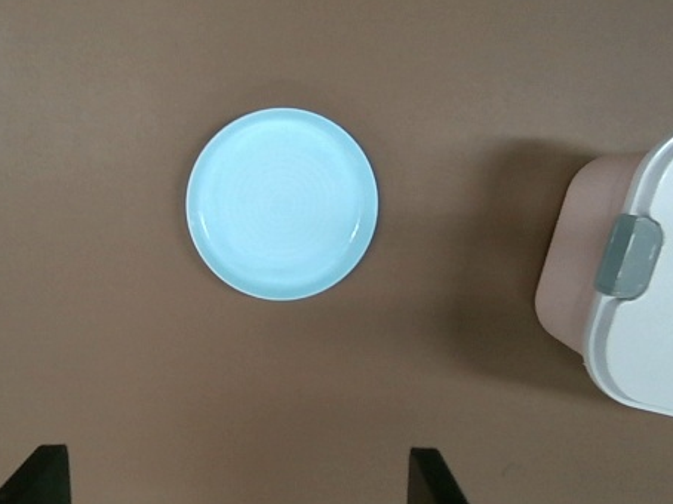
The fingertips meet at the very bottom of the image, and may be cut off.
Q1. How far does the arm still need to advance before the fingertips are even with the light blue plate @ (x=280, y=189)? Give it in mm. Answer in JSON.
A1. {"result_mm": 414}

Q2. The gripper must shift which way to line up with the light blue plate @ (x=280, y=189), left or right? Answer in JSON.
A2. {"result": "right"}

